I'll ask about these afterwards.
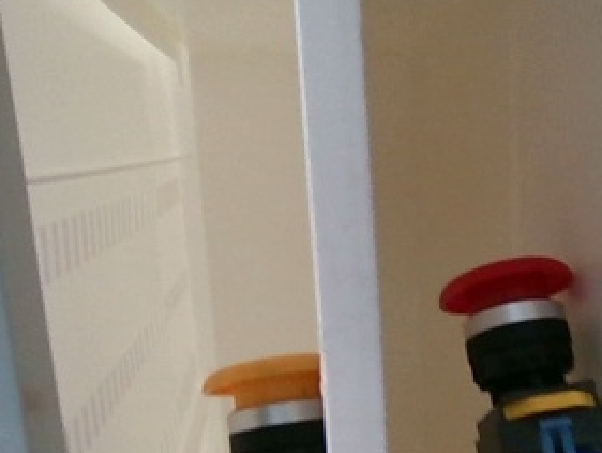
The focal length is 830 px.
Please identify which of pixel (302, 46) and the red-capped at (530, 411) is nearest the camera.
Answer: pixel (302, 46)
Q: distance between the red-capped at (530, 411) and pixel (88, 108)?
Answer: 14.7cm
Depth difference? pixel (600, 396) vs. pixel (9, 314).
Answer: 4.2cm
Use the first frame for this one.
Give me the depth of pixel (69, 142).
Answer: 22.2cm
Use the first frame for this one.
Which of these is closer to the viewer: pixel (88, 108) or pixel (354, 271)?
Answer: pixel (354, 271)
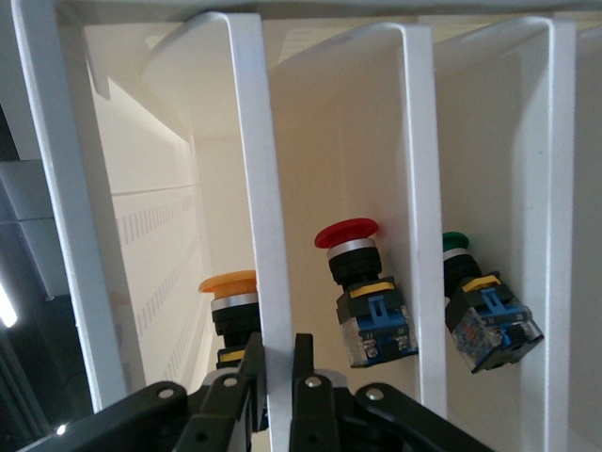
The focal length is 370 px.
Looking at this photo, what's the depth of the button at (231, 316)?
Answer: 19.7cm
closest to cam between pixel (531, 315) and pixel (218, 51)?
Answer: pixel (218, 51)
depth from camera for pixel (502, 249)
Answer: 20.6cm
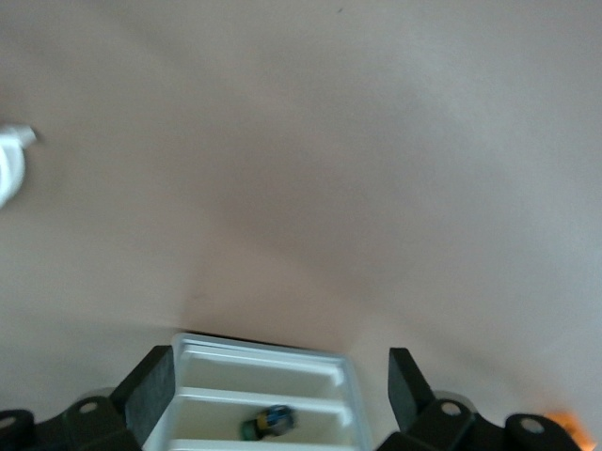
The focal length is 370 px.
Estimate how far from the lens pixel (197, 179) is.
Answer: 39.4cm
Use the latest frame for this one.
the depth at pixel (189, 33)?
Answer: 30.9cm
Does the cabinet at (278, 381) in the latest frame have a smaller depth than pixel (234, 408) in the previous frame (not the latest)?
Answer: nope
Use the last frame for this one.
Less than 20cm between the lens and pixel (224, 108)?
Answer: nope
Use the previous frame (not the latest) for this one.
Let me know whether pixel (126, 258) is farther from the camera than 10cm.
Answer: yep
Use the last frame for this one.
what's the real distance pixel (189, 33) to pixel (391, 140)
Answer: 21.8cm
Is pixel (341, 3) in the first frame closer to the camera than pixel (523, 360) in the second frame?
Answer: yep
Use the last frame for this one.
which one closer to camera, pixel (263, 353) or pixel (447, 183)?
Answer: pixel (447, 183)
